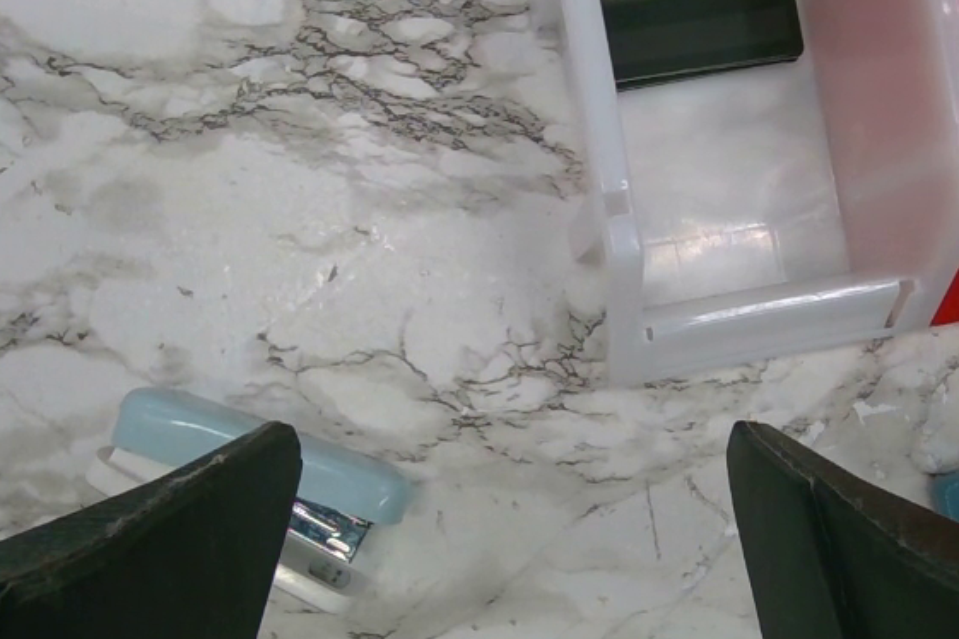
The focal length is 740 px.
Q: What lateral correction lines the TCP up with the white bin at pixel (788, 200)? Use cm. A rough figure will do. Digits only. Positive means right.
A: +10
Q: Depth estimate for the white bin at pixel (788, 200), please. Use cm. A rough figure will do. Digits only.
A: 30
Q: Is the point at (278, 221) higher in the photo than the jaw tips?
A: yes
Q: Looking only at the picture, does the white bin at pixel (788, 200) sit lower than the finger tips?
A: no
